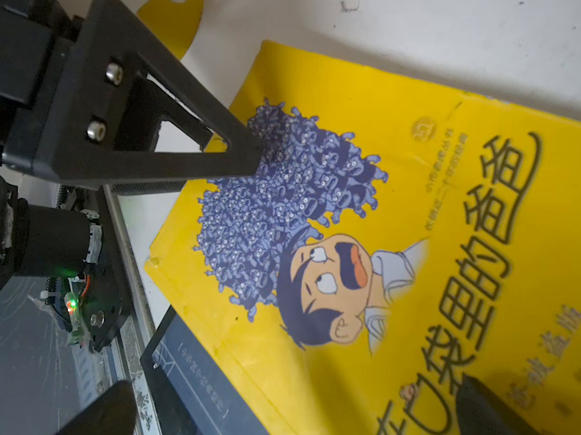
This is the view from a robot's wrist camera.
### How far in the gripper's pointing direction does the yellow cartoon book at x=445, y=234 lie beyond the fingertips (cm)? Tell me briefly.
3 cm.

### Am I supposed to move up or down in my camera frame to point at the yellow cartoon book at x=445, y=234? Answer in a sentence.
Go up.

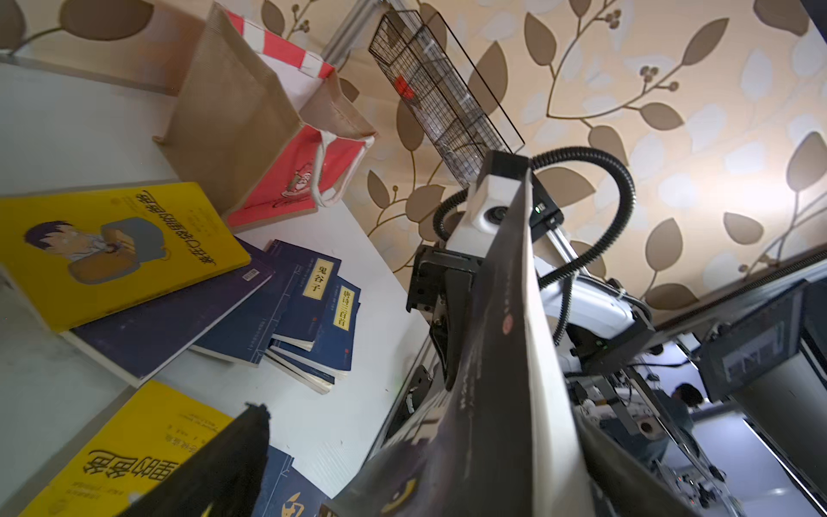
### How far in the gripper's pointing direction does the yellow label at x=317, y=282 lie beyond the fingertips (cm)? Tell me briefly.
38 cm.

